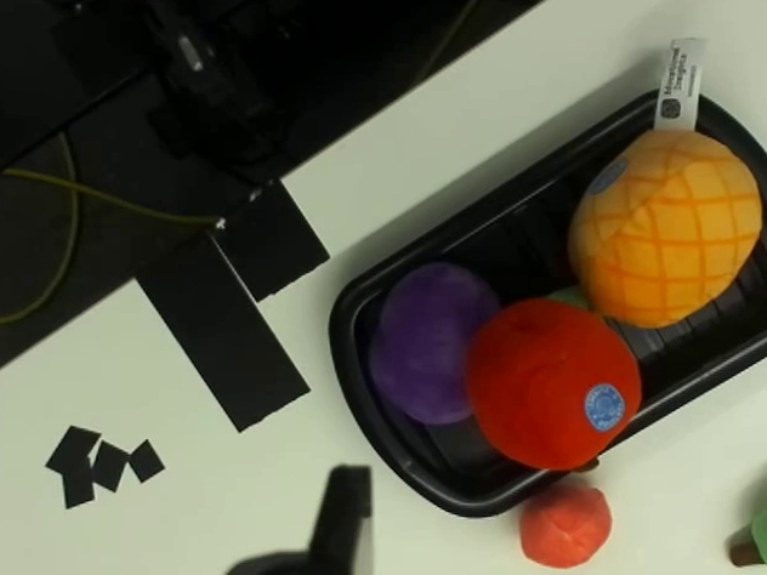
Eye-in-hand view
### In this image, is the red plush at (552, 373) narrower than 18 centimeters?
Yes.

